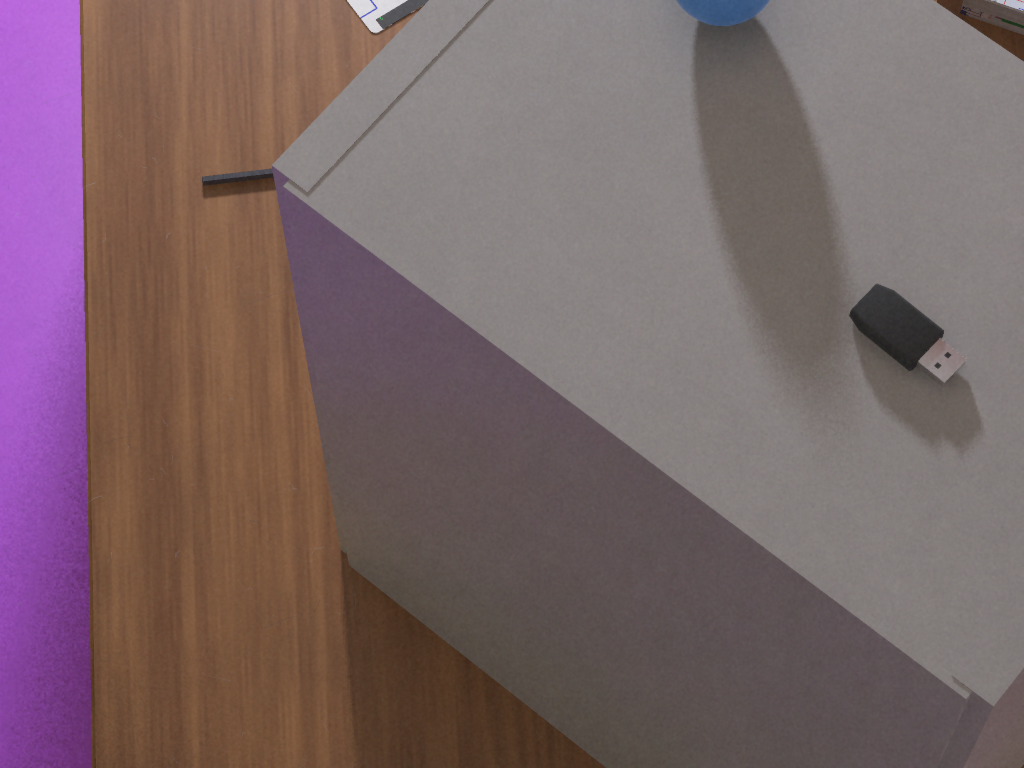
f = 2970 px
Euclidean distance the point at (x=668, y=297) to the plug at (x=906, y=334): 0.083 m
point-to-point distance the point at (x=559, y=670)–the point at (x=354, y=0): 0.412 m
depth to the point at (x=559, y=670): 1.296 m
the plug at (x=906, y=334) distance from viewpoint: 1.014 m
the point at (x=354, y=0) depth estimate: 1.532 m
farther from lens, the point at (x=668, y=297) or the point at (x=286, y=6): the point at (x=286, y=6)
